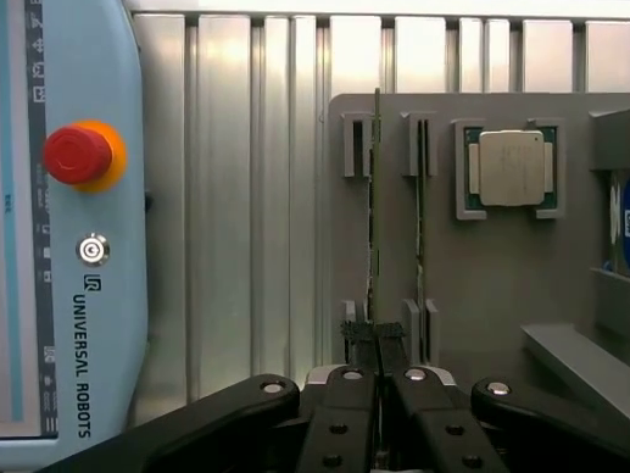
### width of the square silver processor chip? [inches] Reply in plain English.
Probably around 1.5 in.

